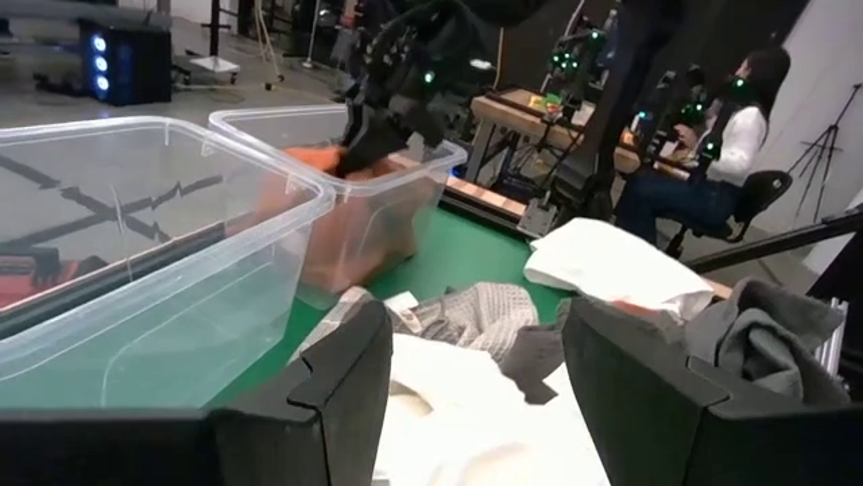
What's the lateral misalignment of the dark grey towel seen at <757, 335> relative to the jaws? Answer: right 0.215m
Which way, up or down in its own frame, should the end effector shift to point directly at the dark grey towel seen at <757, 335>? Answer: down
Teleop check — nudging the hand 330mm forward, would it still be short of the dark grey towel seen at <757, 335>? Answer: no
